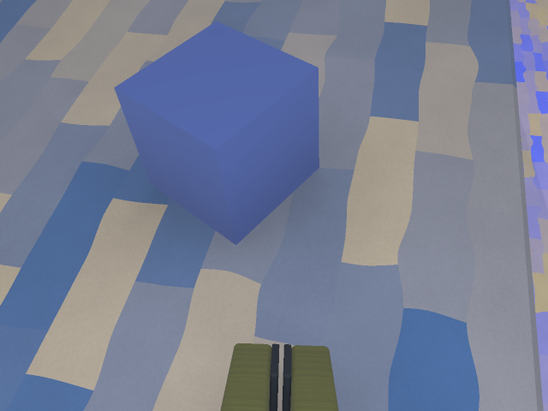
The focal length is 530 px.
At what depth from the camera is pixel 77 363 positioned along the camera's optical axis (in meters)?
0.138

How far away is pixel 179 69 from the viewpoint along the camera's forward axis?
0.149m

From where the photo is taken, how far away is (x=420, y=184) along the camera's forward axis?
0.553ft

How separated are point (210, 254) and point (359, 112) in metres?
0.077

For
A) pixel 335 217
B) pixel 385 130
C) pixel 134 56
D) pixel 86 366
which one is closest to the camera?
pixel 86 366

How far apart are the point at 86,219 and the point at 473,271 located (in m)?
0.117

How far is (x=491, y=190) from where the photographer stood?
0.542 feet

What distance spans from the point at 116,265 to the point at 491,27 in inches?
6.87

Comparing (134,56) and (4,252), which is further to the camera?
(134,56)

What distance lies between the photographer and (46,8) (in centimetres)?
25.4

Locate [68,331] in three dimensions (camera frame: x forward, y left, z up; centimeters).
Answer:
(14.4, 5.5, -3.4)

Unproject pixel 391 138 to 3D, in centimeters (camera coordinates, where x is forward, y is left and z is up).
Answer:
(18.3, -4.0, 2.3)

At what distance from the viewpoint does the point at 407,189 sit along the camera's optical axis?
16.8 cm

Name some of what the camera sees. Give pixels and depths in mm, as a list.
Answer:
- block (225, 127): 133 mm

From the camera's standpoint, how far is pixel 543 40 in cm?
131.4

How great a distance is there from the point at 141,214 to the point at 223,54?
0.056 metres

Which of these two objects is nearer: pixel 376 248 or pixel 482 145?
pixel 376 248

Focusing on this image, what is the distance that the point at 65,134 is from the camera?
0.641ft
